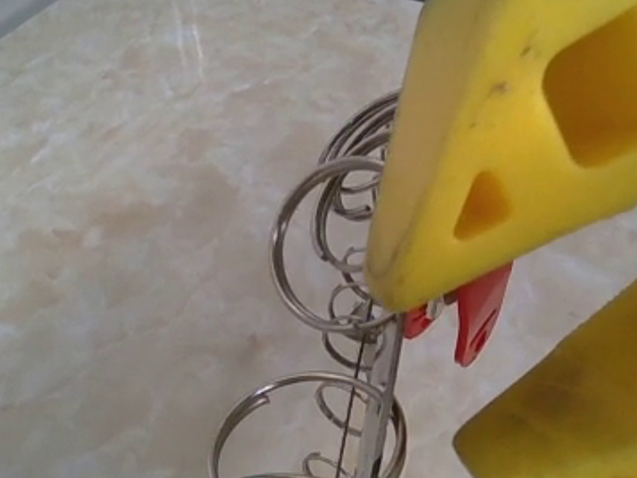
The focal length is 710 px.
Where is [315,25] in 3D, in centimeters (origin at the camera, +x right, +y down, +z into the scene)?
(-0.2, -17.8, 60.4)

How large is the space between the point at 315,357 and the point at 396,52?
0.983 feet

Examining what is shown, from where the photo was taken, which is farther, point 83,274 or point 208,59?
point 208,59

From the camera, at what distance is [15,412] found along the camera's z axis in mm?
349

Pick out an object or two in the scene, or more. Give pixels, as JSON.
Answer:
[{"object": "keyring", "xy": [376, 396]}, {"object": "red tag", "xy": [482, 314]}]

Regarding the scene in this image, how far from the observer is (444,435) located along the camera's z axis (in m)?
0.34

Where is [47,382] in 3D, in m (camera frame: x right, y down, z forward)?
(-0.140, 0.074, 0.361)

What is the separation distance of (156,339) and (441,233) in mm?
334

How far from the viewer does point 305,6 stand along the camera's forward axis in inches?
24.76

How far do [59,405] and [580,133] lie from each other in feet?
1.11

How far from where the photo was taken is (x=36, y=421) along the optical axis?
34.5 cm

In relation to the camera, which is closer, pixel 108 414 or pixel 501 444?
pixel 501 444

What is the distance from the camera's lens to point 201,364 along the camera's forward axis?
36.9 centimetres

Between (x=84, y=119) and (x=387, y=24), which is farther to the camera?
(x=387, y=24)

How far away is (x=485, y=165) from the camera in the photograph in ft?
0.20

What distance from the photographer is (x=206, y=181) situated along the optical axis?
469 millimetres

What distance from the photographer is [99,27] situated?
23.84 inches
